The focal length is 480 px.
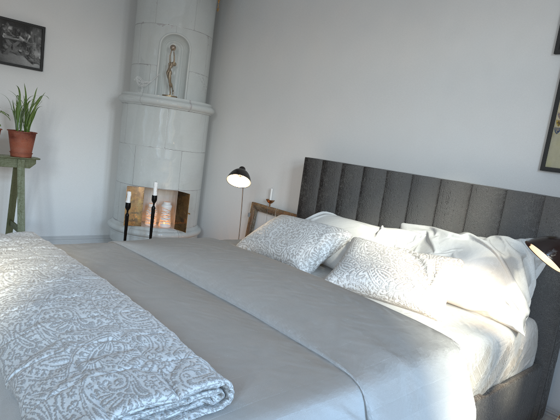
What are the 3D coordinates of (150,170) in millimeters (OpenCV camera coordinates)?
(-1013, -374, 3781)

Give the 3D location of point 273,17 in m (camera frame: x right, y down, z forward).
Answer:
(-0.05, -1.53, 3.69)

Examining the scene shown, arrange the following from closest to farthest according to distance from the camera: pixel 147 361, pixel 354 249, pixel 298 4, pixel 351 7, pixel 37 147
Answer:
pixel 147 361
pixel 354 249
pixel 351 7
pixel 298 4
pixel 37 147

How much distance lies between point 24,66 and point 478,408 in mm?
3733

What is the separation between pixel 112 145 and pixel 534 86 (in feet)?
10.9

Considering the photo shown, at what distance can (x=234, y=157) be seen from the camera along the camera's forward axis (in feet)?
13.3

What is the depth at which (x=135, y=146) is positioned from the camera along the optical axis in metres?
3.78

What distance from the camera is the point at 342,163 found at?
2976 millimetres

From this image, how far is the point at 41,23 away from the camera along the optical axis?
12.1 feet

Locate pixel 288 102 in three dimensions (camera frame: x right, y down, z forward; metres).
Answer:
(0.06, -0.86, 3.57)

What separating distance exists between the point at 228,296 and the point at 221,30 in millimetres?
3154

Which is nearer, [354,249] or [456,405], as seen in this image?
[456,405]

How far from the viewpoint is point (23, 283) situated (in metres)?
1.43

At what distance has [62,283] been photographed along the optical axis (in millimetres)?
1450

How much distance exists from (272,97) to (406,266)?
210 cm

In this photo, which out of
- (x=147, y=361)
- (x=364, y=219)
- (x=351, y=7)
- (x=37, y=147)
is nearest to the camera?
(x=147, y=361)

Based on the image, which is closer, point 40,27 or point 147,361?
point 147,361

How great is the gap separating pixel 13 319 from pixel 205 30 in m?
3.14

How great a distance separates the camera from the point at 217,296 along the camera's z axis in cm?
175

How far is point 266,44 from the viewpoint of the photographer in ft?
12.3

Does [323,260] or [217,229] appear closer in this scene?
[323,260]

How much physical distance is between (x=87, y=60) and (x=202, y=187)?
1.40 meters

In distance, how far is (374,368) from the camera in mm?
1344
